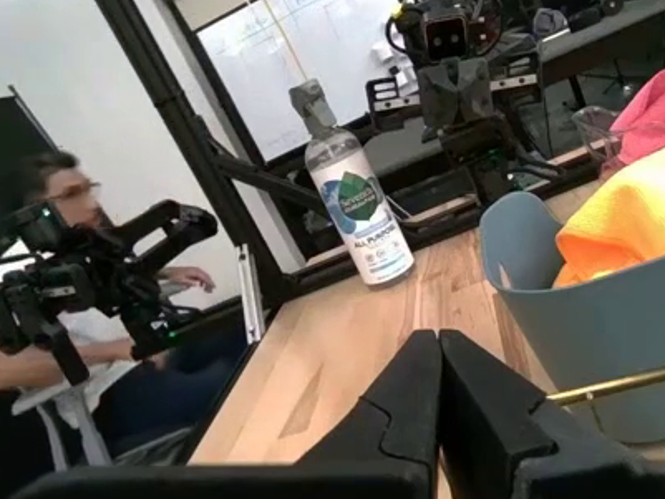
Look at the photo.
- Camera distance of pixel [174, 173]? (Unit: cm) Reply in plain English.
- That's 335.9cm.
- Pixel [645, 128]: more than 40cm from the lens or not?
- yes
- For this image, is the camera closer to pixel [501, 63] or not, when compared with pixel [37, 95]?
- yes
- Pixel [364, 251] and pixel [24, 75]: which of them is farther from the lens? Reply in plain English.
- It would be pixel [24, 75].
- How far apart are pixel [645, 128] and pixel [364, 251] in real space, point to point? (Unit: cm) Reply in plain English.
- That's roughly 35.4cm.
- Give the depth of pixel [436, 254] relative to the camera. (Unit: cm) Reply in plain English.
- 72.8cm.
